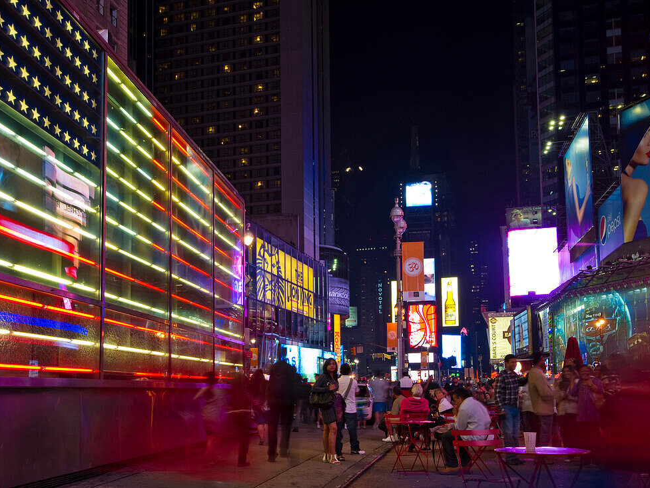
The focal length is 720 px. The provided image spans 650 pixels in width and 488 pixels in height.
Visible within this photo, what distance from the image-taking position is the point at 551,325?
47.2 metres

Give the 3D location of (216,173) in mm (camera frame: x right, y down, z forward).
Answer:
(-2726, -1785, 18049)

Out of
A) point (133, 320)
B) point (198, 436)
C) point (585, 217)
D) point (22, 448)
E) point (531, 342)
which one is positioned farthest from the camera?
point (531, 342)

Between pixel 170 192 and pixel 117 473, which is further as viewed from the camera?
pixel 170 192

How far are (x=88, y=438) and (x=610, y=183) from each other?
4005cm

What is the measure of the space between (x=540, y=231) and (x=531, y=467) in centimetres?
5177

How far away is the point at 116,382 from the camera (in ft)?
37.3

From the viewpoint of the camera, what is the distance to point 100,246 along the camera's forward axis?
11.3 meters

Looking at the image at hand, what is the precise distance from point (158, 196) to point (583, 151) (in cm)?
3491

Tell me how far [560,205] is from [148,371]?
6490 cm

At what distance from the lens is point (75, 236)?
10592 millimetres

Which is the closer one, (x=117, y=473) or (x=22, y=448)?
(x=22, y=448)

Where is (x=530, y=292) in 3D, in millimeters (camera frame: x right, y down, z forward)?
(17565, 4130, 61607)

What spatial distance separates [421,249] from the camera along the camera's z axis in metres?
29.9

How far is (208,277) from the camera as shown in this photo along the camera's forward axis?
17.2 meters

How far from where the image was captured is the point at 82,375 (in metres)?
10.6

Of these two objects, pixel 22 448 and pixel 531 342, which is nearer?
pixel 22 448

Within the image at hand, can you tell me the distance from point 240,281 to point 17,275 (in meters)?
12.0

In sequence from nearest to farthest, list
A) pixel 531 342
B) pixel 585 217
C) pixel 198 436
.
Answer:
pixel 198 436, pixel 585 217, pixel 531 342

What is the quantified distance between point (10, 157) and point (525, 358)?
11.2 m

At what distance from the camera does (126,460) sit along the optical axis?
11.6 m

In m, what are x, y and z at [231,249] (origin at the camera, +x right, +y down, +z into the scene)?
(-2.63, 0.16, 20.16)

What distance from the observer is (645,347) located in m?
30.1
